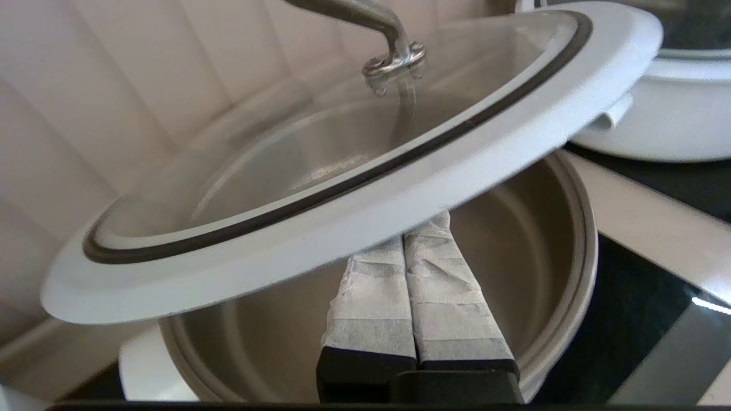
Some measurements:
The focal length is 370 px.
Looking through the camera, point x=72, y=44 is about 12 inches away.
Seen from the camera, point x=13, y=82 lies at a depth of 11 inches.
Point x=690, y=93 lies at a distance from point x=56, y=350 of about 28 inches.
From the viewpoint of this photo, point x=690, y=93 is 13 inches away.
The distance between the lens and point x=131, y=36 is 12 inches.
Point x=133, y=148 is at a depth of 15 inches.
